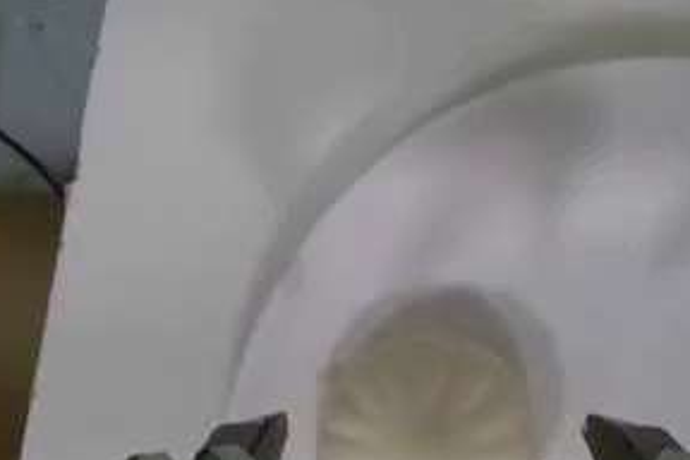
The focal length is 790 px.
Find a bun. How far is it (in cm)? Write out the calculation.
Pixel: (439, 454)
Edge pixels: (319, 419), (528, 419)
Size in pixels = 528 - 319 = 209 px
True size ≈ 7.8 cm
Depth = focal length · true size / size in pixels = 790 · 7.8 / 209 = 29.5 cm
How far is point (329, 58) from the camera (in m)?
0.307
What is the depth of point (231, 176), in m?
0.307
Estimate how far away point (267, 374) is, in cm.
29.0
